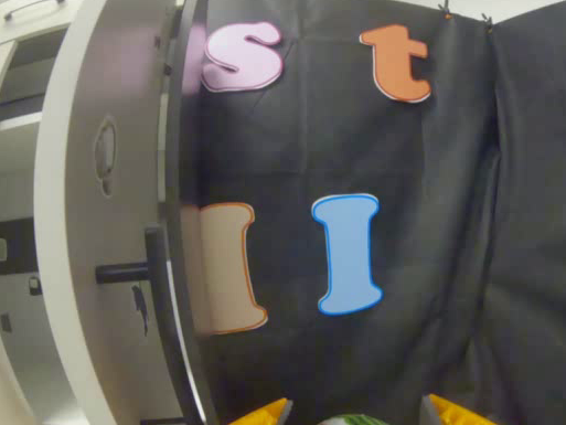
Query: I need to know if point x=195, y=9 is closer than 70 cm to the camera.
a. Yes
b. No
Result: a.
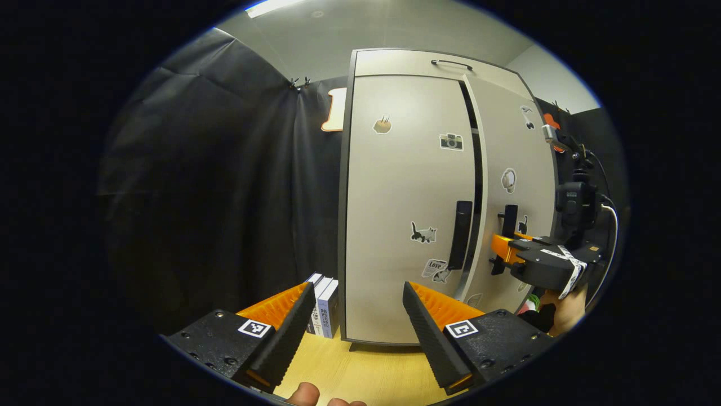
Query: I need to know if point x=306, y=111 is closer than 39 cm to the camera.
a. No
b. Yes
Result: a.
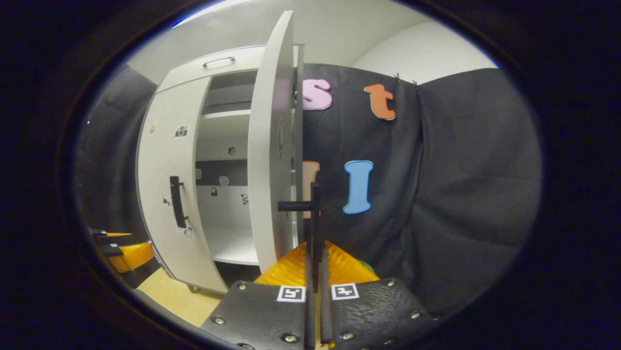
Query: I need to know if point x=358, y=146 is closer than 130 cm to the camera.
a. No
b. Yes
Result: b.
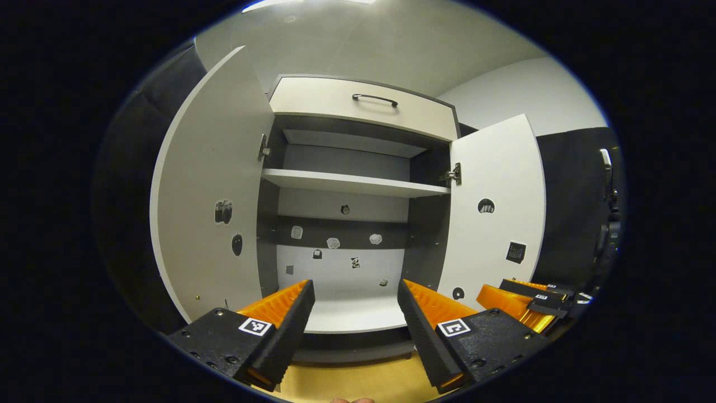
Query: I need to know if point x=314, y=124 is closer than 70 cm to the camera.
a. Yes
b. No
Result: a.
